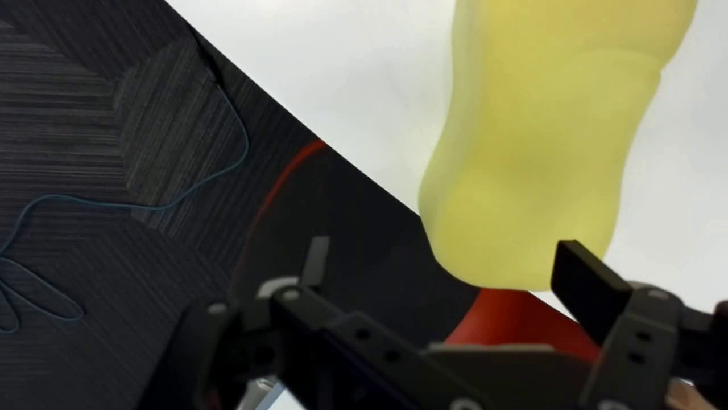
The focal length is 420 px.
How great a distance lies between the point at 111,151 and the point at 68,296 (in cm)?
50.1

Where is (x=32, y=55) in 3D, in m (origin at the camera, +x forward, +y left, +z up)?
(1.017, 0.810, 0.366)

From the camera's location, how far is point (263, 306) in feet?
0.380

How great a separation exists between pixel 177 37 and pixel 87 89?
27.4 centimetres

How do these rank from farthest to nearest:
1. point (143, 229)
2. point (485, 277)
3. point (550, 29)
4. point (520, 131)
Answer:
point (143, 229) > point (485, 277) > point (520, 131) > point (550, 29)

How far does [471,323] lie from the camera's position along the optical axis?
2.574 ft

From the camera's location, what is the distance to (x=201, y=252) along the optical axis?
1.216m

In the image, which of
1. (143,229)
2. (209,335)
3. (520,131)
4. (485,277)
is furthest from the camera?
(143,229)

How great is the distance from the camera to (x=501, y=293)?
735mm

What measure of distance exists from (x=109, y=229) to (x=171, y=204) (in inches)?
7.96

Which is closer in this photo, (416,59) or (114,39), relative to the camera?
(416,59)

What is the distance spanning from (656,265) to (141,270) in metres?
1.271

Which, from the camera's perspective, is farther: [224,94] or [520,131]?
[224,94]

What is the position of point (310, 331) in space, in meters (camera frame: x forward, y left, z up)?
(0.095, 0.012, -0.029)

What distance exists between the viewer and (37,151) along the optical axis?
1.102 meters

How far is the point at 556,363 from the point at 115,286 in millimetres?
1425

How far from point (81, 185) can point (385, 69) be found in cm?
115.0

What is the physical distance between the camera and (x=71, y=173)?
1.127 m

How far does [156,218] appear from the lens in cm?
117.8

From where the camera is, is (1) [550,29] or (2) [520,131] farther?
(2) [520,131]

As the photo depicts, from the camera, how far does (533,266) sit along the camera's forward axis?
0.918 feet

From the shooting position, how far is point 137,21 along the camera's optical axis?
39.03 inches

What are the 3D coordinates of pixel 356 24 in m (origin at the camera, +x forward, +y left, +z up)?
(0.292, 0.006, 0.127)
